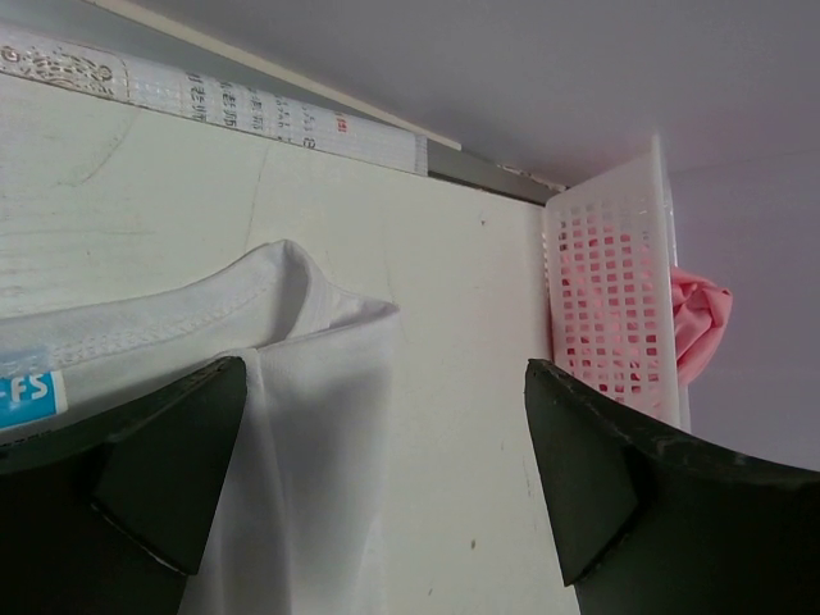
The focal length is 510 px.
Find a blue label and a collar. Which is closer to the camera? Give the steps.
Blue label: at (28, 401), depth ≈ 10.8 cm
Collar: at (276, 276), depth ≈ 17.4 cm
Comparison: 10.8 < 17.4
Answer: blue label
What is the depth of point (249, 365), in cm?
15.9
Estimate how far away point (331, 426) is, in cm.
19.0
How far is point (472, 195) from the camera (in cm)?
32.9
